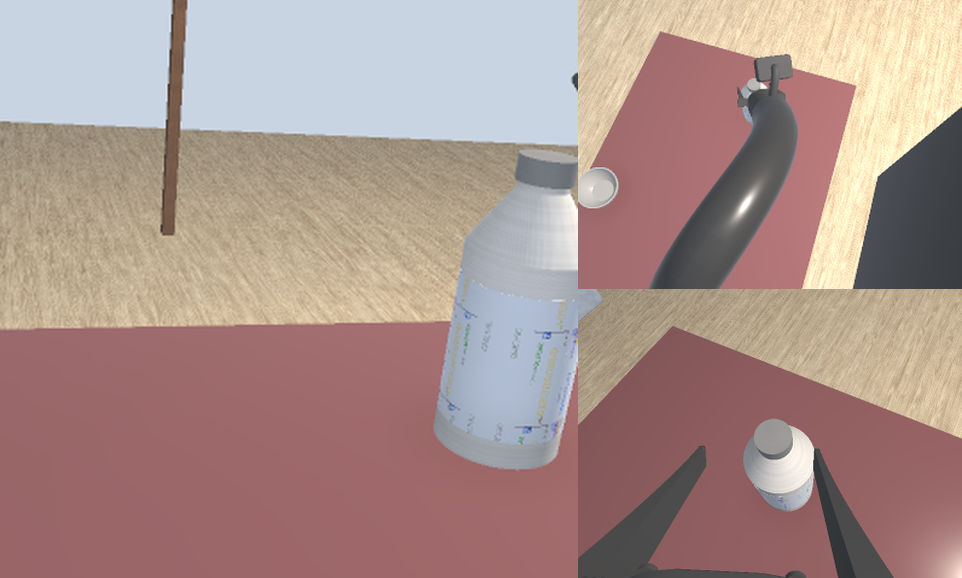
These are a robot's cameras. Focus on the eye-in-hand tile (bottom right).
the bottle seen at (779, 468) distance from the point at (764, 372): 0.25 m.
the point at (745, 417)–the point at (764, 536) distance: 0.17 m.
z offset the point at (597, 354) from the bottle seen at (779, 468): 1.32 m.
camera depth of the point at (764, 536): 0.32 m.
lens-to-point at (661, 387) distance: 0.44 m.
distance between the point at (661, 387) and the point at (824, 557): 0.36 m.
